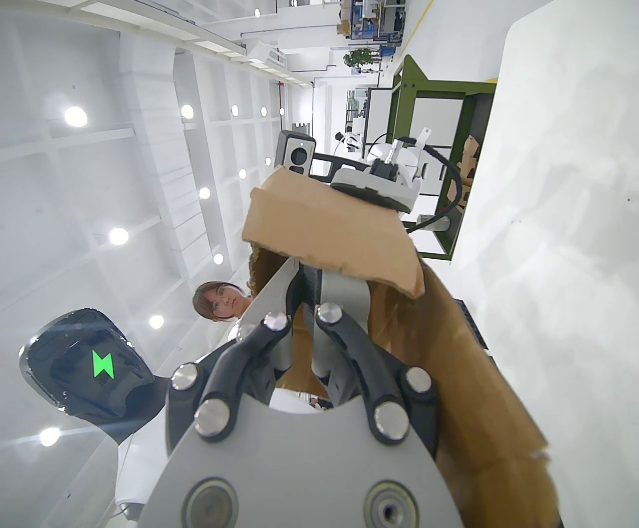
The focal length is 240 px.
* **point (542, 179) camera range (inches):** 13.2
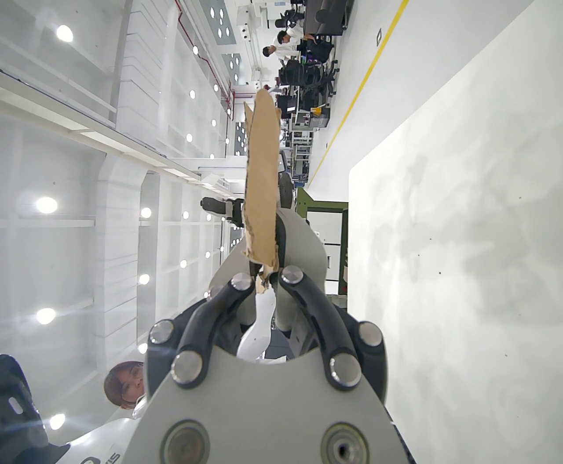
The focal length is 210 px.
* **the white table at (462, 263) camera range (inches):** 9.8
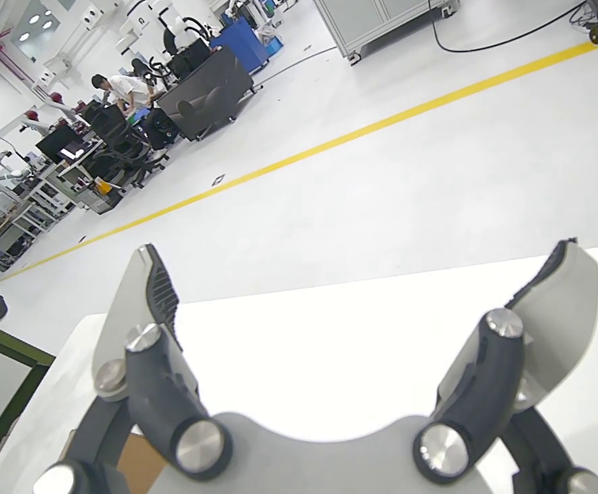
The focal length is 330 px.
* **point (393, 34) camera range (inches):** 97.2
